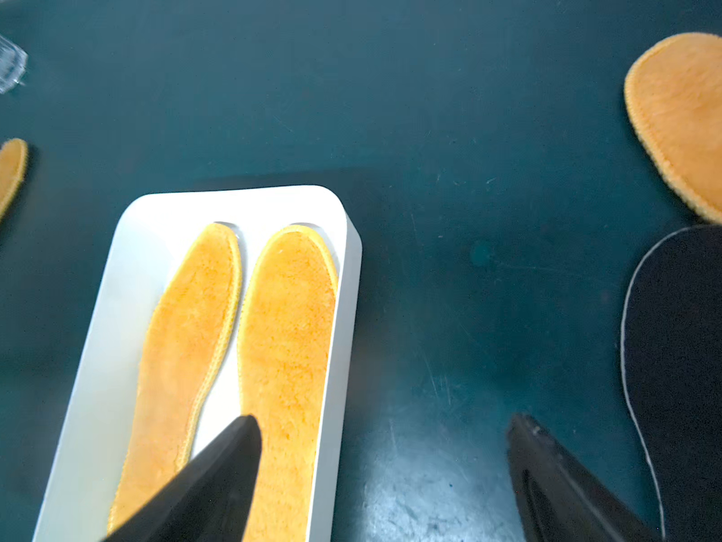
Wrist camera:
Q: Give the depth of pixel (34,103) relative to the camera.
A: 16.2 in
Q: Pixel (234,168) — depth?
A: 10.4 in
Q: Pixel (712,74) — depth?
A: 6.1 in
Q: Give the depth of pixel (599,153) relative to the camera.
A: 6.7 in
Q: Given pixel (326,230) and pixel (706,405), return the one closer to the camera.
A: pixel (706,405)
